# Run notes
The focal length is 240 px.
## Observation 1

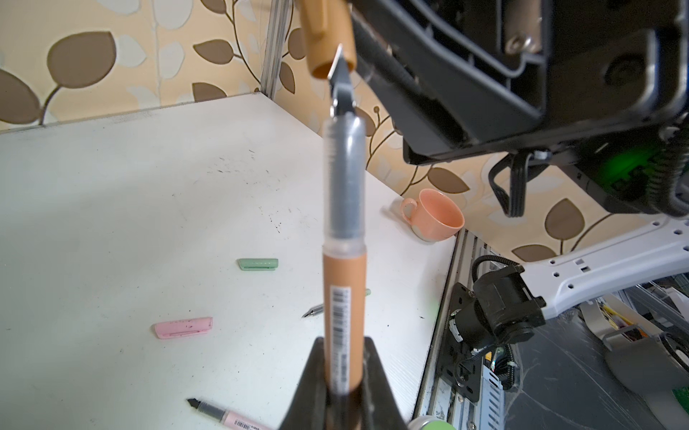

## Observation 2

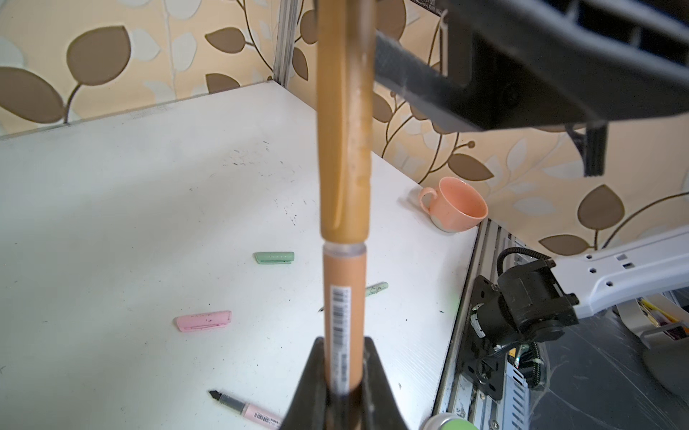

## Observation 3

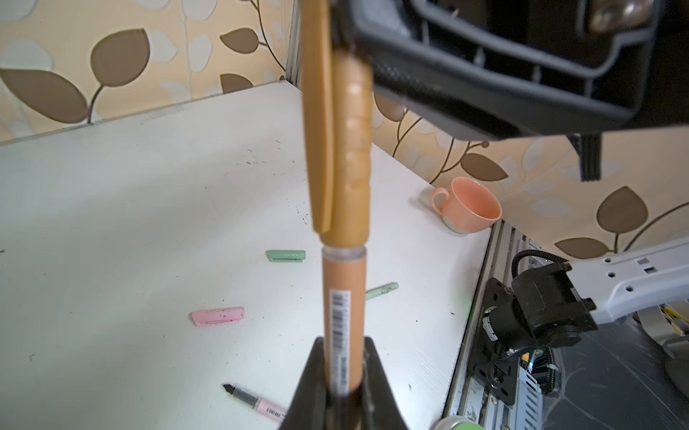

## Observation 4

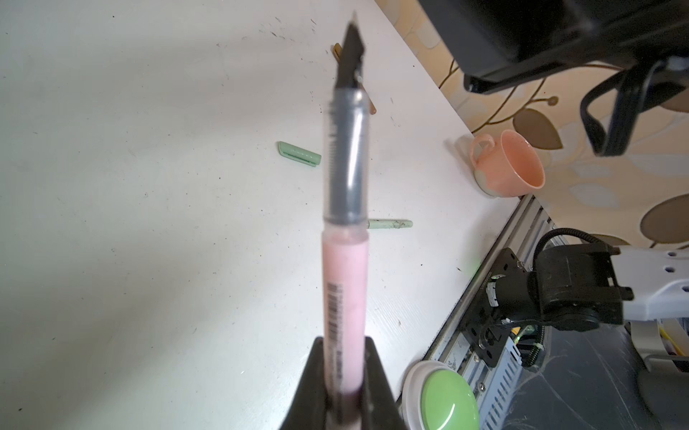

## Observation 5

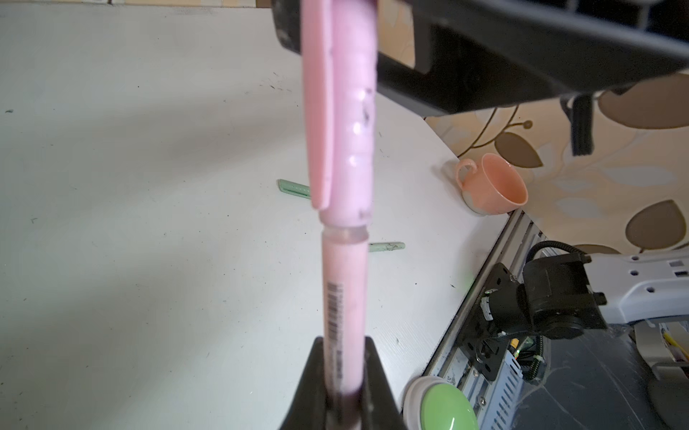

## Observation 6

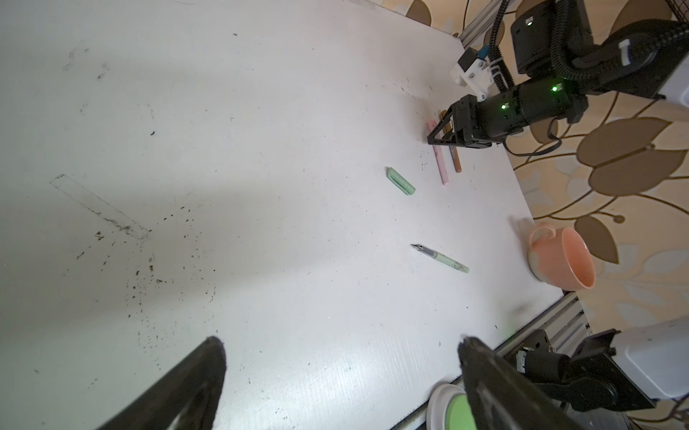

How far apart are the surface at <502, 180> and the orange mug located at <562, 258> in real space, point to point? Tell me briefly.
~20.2 cm
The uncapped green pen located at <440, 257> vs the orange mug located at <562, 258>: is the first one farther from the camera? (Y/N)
N
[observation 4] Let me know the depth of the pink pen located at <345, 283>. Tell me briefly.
Roughly 5.7 cm from the viewpoint.
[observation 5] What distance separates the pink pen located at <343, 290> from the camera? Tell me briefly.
Roughly 5.7 cm.
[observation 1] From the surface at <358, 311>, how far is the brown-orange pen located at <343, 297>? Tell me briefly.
My estimate is 0.6 cm.
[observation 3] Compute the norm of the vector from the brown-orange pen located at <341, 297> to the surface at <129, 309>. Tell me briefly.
It's about 34.6 cm.
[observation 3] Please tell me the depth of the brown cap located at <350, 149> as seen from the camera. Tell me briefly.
I'd estimate 5.3 cm.
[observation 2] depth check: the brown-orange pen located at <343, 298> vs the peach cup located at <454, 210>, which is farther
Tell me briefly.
The peach cup lies farther out.
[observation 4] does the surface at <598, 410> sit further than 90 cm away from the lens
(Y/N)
N
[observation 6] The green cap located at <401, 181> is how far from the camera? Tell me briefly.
Estimated at 40.5 cm.
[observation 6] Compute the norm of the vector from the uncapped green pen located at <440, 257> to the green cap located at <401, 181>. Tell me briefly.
Approximately 13.5 cm.
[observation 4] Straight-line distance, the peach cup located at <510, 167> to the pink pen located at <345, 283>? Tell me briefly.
About 46.7 cm apart.
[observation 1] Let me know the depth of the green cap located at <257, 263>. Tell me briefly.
Approximately 36.9 cm.
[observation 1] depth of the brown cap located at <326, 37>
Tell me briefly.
The camera is 5.9 cm from the brown cap located at <326, 37>.
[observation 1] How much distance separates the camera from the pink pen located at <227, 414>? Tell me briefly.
Roughly 25.2 cm from the viewpoint.
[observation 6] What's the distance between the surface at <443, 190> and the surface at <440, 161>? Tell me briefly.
I get 5.8 cm.
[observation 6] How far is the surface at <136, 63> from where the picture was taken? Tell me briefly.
27.3 cm, roughly.
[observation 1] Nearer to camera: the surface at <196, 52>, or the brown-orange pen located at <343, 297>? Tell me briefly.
The brown-orange pen located at <343, 297> is closer.
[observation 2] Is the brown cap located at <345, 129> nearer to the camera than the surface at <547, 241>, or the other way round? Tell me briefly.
The nearer one is the brown cap located at <345, 129>.
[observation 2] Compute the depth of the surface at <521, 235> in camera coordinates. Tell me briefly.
I'd estimate 62.6 cm.
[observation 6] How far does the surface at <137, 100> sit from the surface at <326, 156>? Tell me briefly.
Straight line: 22.6 cm.
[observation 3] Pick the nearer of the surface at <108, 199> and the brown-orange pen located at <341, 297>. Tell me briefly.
Should be the brown-orange pen located at <341, 297>.
